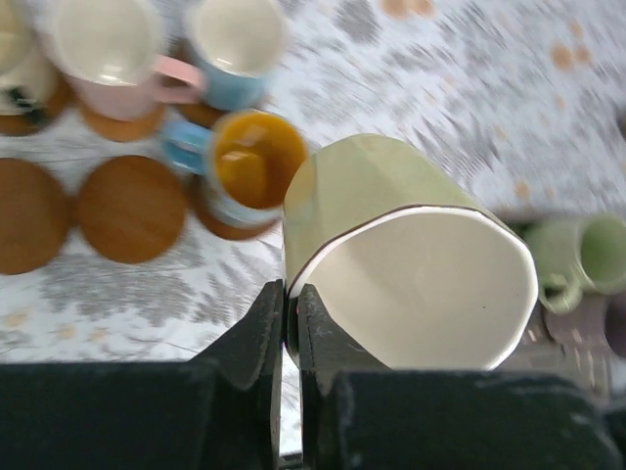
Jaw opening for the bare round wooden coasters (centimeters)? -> 10.4 cm
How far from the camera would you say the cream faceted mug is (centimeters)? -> 18.3 cm
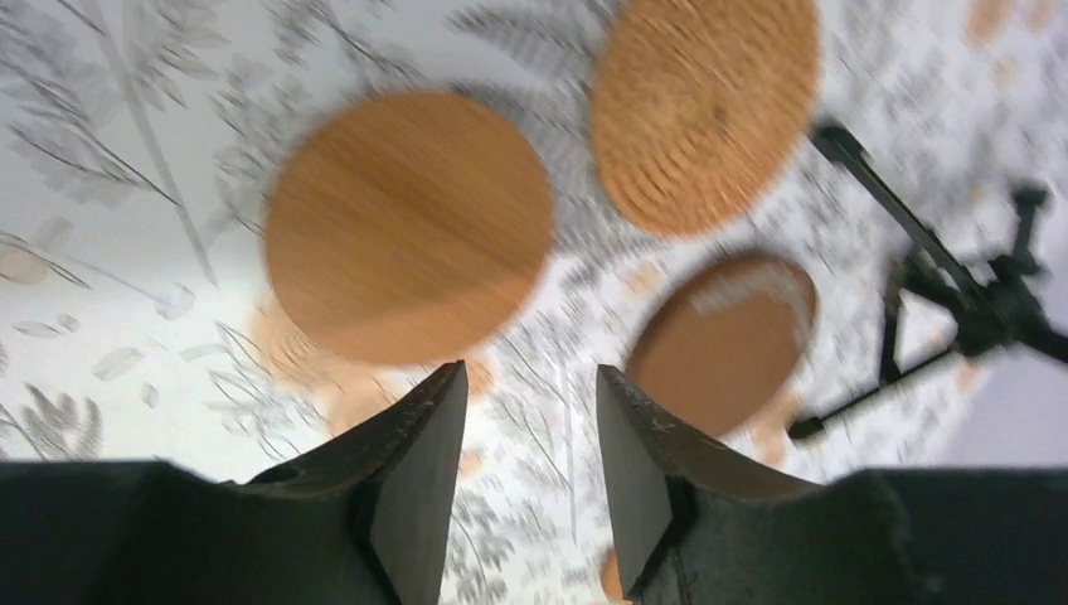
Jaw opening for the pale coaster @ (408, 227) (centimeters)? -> 8.8 cm
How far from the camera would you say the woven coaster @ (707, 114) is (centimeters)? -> 18.9 cm
